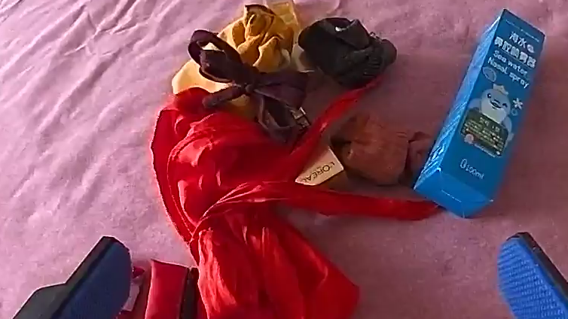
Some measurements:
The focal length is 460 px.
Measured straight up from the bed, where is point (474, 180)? 2.0 inches
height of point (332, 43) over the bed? 1.7 inches
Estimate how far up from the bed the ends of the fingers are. 8.2 inches
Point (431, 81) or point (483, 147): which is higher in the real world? Point (483, 147)
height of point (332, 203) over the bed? 1.1 inches
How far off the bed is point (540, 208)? 0.0 inches
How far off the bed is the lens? 13.1 inches
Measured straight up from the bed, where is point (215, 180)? 1.4 inches
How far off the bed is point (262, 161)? 1.4 inches
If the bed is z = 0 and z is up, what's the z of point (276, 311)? 2.1 inches
